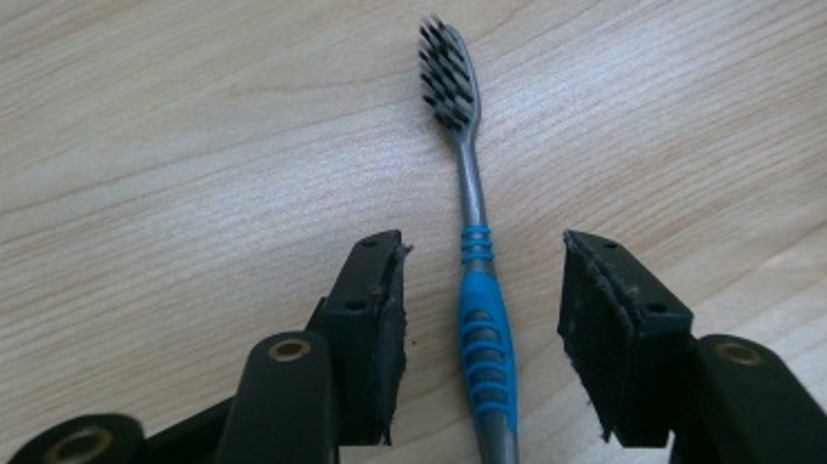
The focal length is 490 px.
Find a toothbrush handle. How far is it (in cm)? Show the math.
Pixel: (487, 355)
Endpoints: (465, 370), (514, 364)
Span in the image = √((514 − 465)² + (370 − 364)²) = 49 px
Actual span ≈ 1.2 cm
Distance = focal length × actual span / span in the image = 490 × 1.2 / 49 = 12.0 cm
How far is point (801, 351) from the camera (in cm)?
12.5
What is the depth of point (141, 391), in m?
0.125
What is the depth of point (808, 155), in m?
0.134
